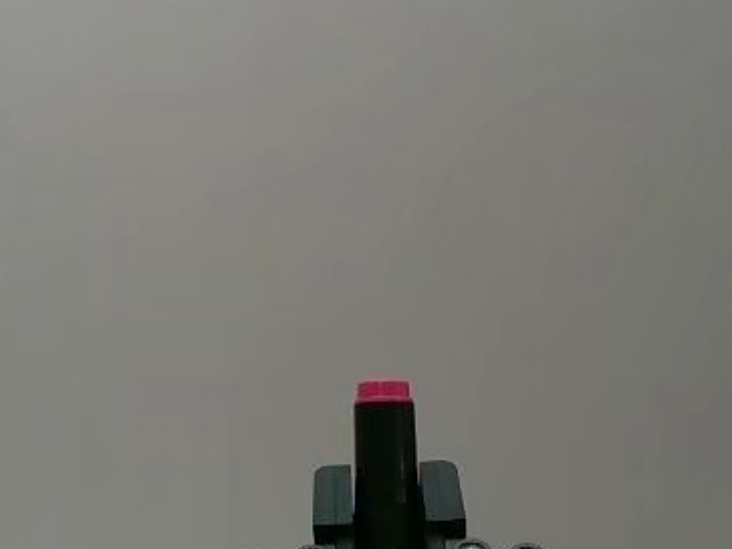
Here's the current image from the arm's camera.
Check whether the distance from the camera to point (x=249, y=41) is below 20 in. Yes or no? Yes
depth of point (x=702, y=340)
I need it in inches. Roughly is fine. Roughly 12 in
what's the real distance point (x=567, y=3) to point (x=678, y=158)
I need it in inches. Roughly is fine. Roughly 3 in
